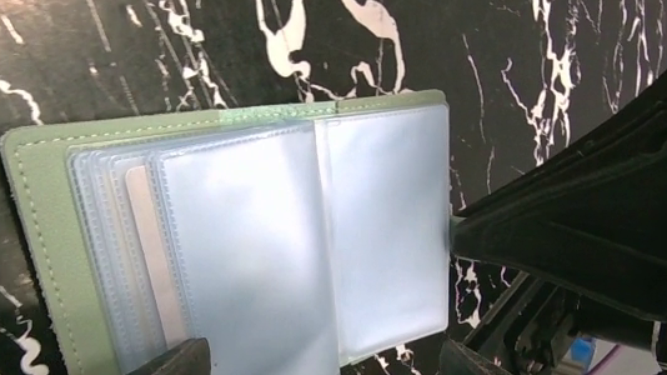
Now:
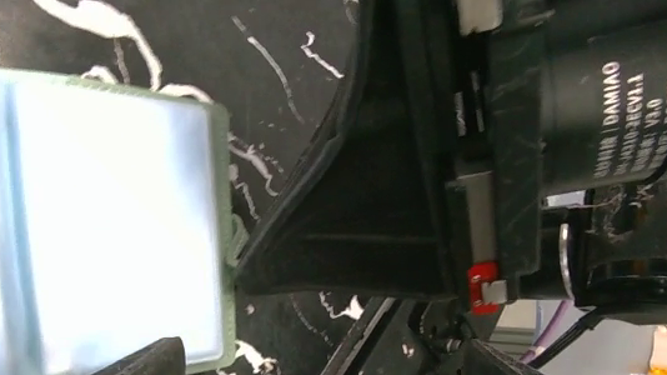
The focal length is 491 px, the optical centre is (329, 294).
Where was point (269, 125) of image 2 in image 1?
[462, 140]
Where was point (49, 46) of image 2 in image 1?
[336, 38]
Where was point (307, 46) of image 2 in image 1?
[505, 72]
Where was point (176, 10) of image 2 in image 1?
[427, 20]
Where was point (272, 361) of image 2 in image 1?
[411, 353]
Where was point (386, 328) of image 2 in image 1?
[487, 339]
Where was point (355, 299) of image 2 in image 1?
[477, 310]
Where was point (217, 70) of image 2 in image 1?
[440, 82]
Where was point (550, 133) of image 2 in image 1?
moved
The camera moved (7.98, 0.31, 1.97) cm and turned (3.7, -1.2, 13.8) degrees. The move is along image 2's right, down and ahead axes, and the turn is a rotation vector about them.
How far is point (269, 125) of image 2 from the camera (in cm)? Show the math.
In image 1: (462, 140)
Lens distortion: small
Without the rotation = (462, 140) rotated by (-3.7, 1.2, -13.8) degrees = (434, 145)
Shift in x = 434 - 269 = 165 px
Pixels from centre = 434 - 329 = 105 px
Depth = (focal length * move right - pixels from centre * move ahead) / shift = (491 * 7.98 - 105 * 1.97) / 165 = (3918.18 - 206.85) / 165 = 3711.33 / 165 = 22.5 cm
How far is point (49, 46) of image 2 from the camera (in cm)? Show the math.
In image 1: (336, 38)
Lens distortion: small
Without the rotation = (336, 38) rotated by (-3.7, 1.2, -13.8) degrees = (290, 81)
Shift in x = 290 - 49 = 241 px
Pixels from centre = 290 - 329 = -39 px
Depth = (focal length * move right - pixels from centre * move ahead) / shift = (491 * 7.98 - (-39) * 1.97) / 241 = (3918.18 - (-76.83)) / 241 = 3995.01 / 241 = 16.6 cm
